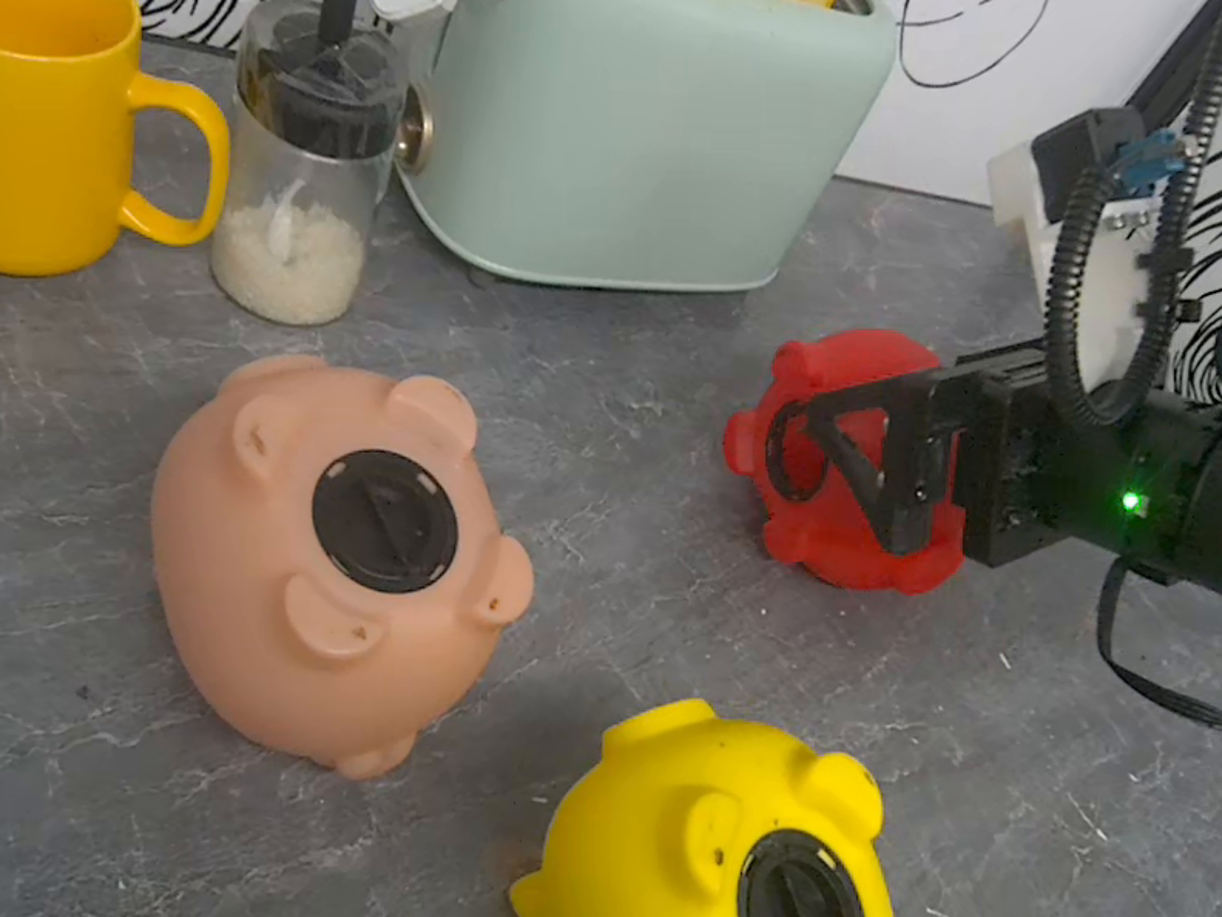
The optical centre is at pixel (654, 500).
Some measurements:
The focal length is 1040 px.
Where would the pink piggy bank be in the camera's coordinate system (x right, y down, z forward)? Give x, y, z in cm. Answer: -8.4, 1.5, 28.8
